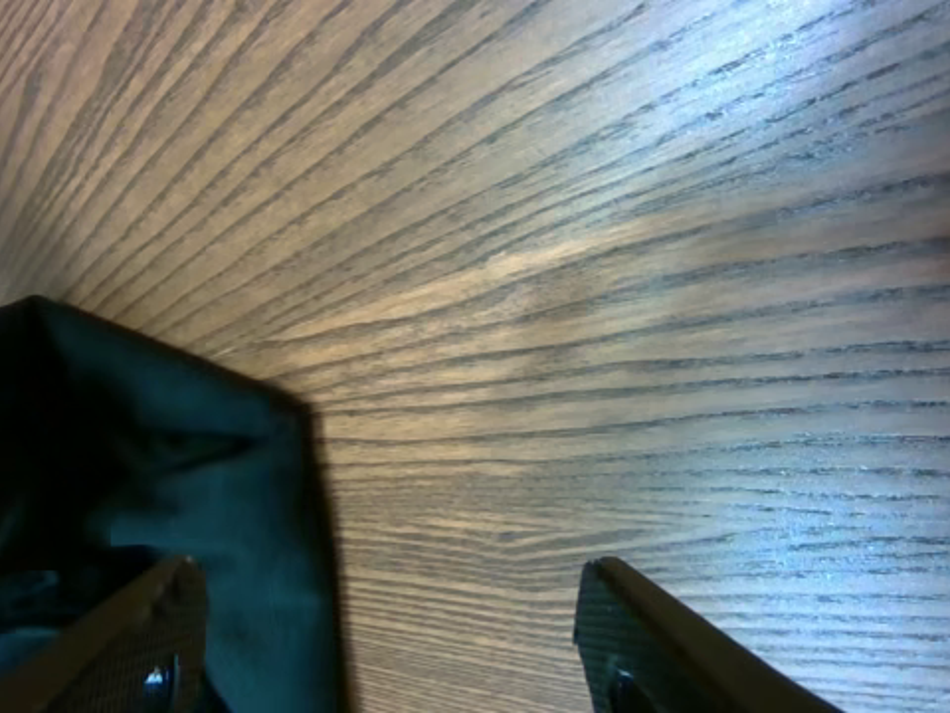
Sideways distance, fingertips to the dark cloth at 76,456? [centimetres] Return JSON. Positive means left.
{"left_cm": 12.0}

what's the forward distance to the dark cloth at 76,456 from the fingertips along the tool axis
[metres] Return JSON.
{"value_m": 0.133}

